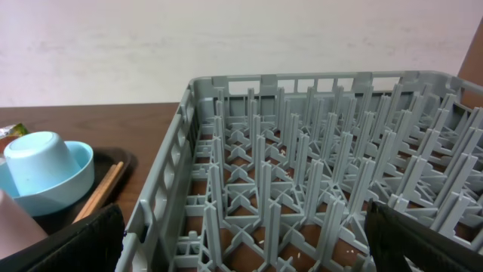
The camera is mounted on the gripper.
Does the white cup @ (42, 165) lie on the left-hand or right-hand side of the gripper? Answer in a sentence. Relative to the end effector, the white cup @ (42, 165) falls on the left.
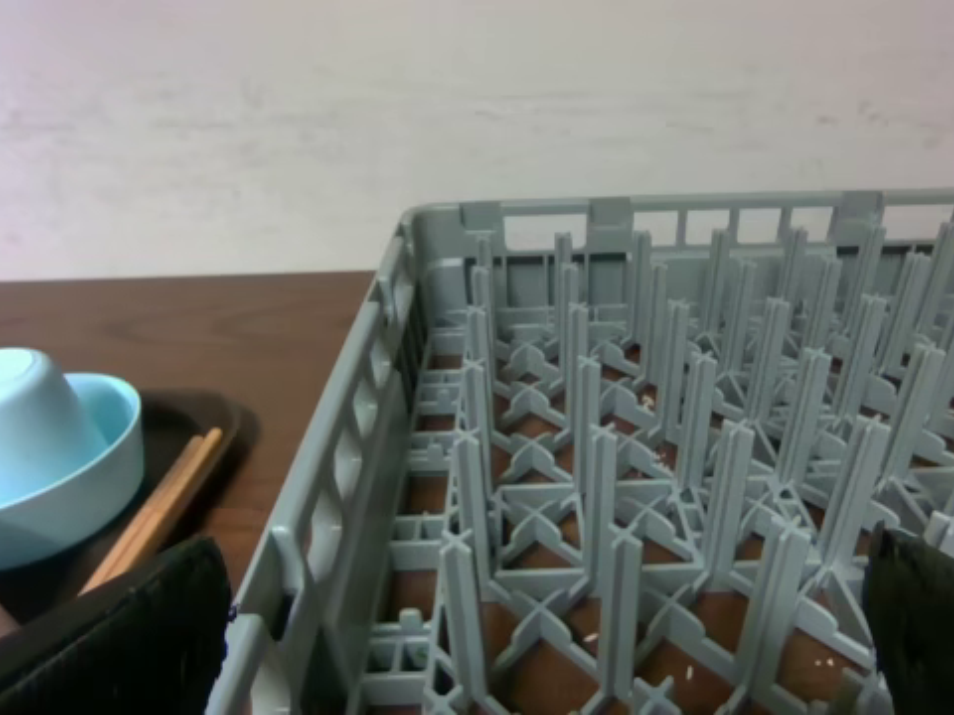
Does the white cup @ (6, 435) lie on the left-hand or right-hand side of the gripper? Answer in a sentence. Relative to the end effector, the white cup @ (6, 435) falls on the left.
